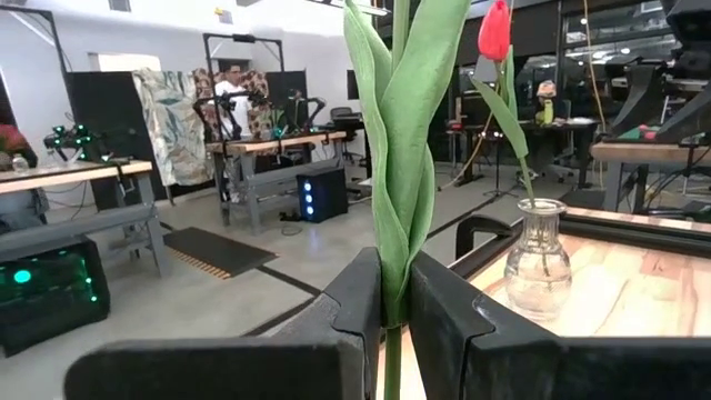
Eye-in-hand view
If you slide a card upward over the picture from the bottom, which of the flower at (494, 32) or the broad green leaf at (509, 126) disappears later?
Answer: The flower
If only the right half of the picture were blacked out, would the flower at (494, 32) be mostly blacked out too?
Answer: Yes
